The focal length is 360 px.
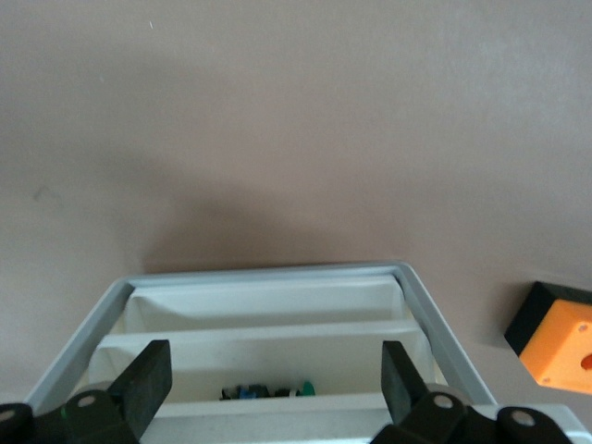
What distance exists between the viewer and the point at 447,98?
29.0 centimetres

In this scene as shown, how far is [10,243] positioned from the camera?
0.347 metres

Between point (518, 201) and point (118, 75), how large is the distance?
1.184 feet

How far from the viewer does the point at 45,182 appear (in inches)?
12.62

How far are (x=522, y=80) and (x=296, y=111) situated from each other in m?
0.182

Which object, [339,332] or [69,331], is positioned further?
[69,331]

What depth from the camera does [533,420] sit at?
94 millimetres

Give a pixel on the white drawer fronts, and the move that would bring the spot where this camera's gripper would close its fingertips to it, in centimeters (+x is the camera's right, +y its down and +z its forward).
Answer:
(268, 337), offset (-1.3, 2.4, 11.2)

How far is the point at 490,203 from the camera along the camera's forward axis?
0.328 meters

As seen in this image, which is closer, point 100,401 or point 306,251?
point 100,401

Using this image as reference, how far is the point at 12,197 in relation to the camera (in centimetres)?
32.7

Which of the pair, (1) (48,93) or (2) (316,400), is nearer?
(2) (316,400)

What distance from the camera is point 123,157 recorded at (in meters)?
0.311

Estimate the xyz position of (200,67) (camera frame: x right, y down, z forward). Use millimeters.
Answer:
(-78, -124, 281)

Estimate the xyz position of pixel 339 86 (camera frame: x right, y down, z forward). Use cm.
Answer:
(3.2, -11.2, 28.6)

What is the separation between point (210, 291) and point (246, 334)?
7.5 centimetres

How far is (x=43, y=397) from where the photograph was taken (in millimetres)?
227

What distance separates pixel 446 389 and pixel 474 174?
8.13 inches
